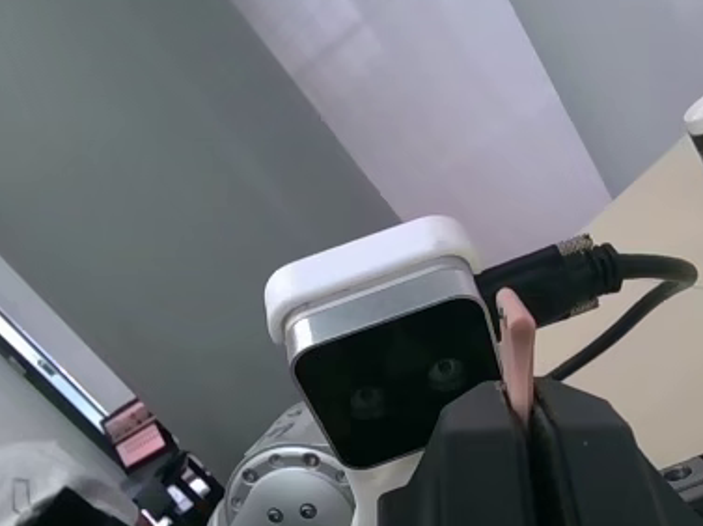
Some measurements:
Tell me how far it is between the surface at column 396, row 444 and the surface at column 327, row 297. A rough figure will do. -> I get 4 cm.
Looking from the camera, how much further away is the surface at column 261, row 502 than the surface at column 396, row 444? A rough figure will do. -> It's 8 cm deeper.
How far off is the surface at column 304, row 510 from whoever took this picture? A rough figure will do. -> Maybe 24 cm.
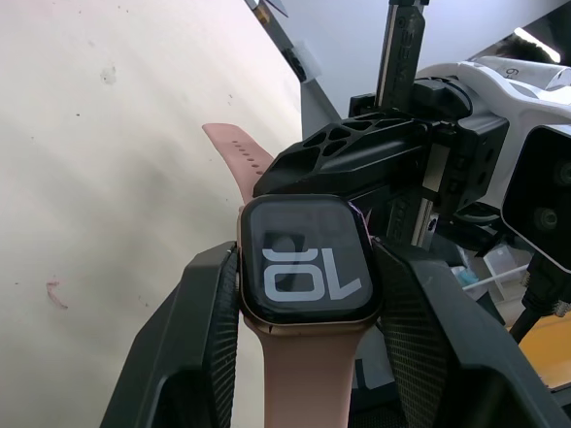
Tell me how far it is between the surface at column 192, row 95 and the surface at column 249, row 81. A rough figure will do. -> I get 13 cm.
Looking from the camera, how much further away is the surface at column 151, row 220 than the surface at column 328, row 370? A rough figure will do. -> It's 9 cm deeper.
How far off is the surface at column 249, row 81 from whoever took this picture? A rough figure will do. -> Maybe 38 cm.
